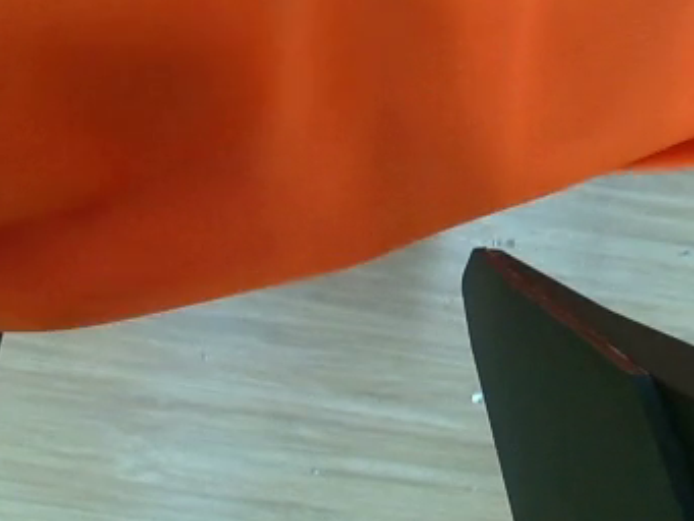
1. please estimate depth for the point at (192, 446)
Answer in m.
0.206 m
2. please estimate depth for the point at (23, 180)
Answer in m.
0.138 m
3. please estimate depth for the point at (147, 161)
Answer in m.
0.152 m
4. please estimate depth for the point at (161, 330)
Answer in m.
0.193 m
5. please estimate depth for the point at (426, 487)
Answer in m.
0.215 m
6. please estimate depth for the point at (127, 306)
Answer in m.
0.163 m
